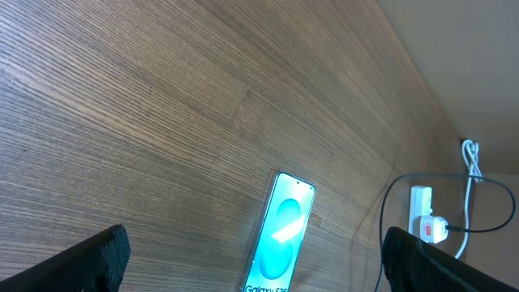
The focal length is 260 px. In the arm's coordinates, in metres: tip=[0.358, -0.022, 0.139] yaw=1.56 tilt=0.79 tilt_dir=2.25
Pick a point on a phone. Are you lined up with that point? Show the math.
Phone: pixel (271, 264)
Going straight down, the gripper lands at: (143, 187)
Error right in the picture ≈ 0.138 m
Error up in the picture ≈ -0.098 m
Picture right, in the arm's axes = (cos(yaw), sin(yaw)) = (cos(1.56), sin(1.56)) = (0.011, 1.000)
Picture up, in the arm's axes = (-sin(yaw), cos(yaw)) = (-1.000, 0.011)
Move = error right · picture right + error up · picture up = 0.138 · (0.011, 1.000) + (-0.098) · (-1.000, 0.011) = (0.100, 0.137) m
Goal = tip + move = (0.358, -0.022) + (0.100, 0.137) = (0.458, 0.115) m
Distance to move = √(0.100² + 0.137²) = 0.170 m
Lined up (within 0.02 m)? 0.170 ≥ 0.02, so no
